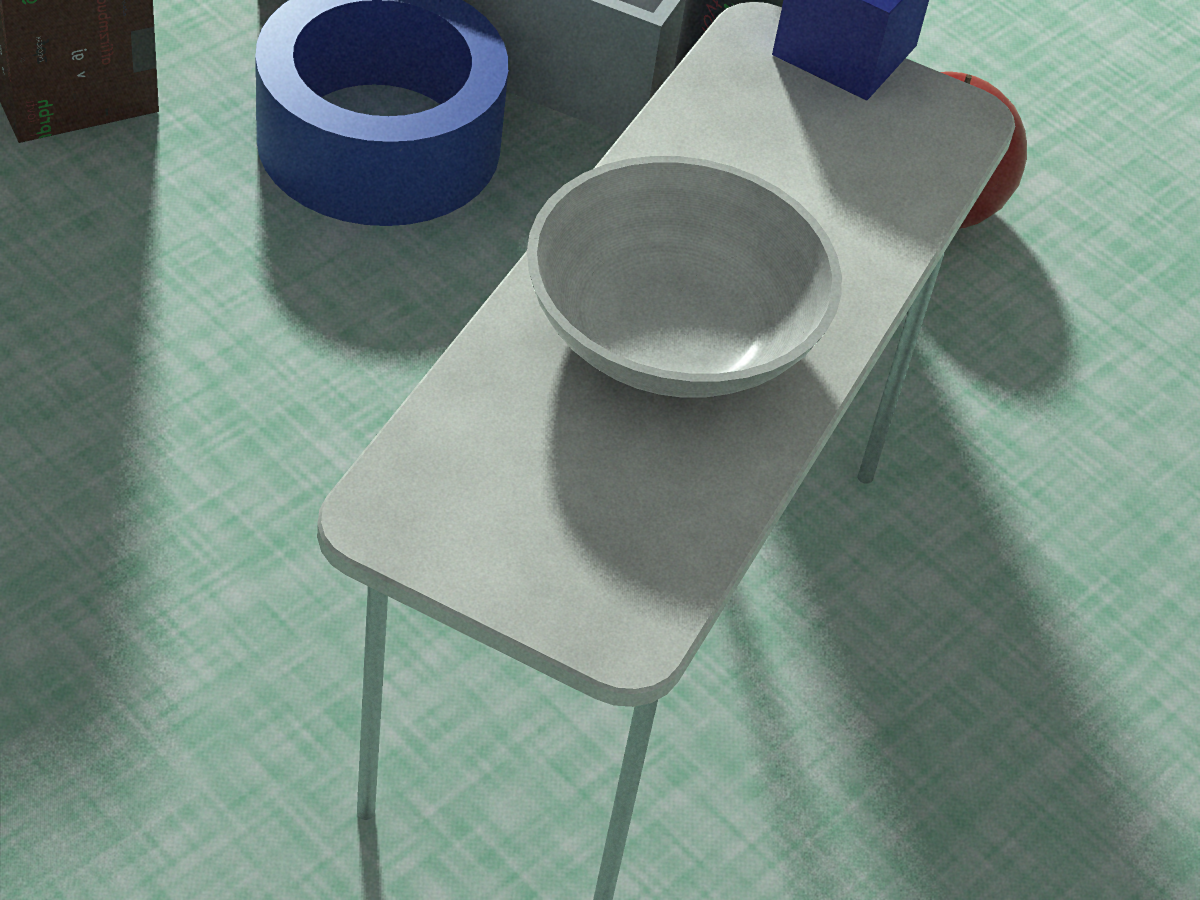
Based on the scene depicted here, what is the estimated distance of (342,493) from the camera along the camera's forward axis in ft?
2.050

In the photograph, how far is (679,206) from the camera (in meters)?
0.694

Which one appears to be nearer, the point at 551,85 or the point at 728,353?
the point at 728,353

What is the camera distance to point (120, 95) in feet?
3.161

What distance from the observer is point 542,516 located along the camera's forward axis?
627 millimetres

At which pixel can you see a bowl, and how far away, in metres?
[683,275], 0.690 metres

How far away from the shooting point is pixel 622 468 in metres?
0.642

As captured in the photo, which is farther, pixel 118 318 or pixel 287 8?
pixel 287 8

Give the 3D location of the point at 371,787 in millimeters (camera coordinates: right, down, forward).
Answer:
(-77, 113, 747)

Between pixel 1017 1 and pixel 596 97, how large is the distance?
24.2 centimetres

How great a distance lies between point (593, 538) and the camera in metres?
0.624

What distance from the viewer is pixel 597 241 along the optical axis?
686 millimetres

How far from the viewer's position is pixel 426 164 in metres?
0.929

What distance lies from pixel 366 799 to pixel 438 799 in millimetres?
30

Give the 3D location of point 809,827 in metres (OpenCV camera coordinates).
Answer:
(0.073, 0.132, 0.779)

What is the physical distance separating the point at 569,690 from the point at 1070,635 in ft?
0.640

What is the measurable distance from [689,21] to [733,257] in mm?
238

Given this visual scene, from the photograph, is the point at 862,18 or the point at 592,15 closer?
the point at 862,18
